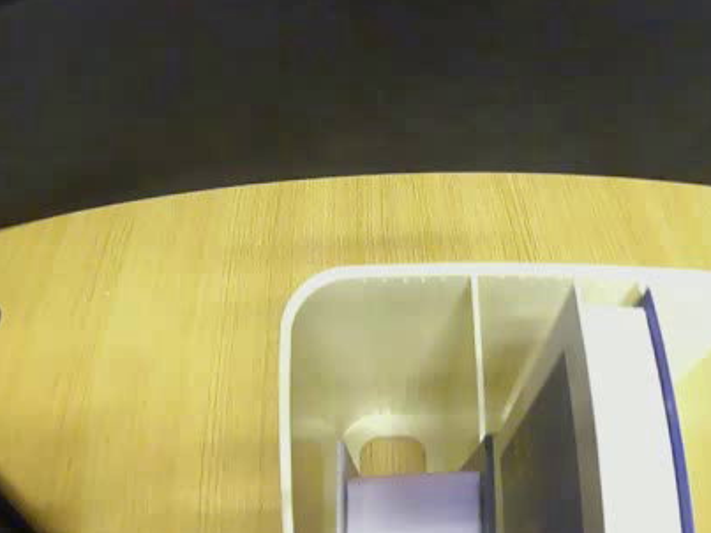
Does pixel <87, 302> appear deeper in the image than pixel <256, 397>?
yes
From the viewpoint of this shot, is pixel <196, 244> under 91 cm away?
yes
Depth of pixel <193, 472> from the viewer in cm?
38 cm
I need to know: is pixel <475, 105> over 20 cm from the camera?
yes
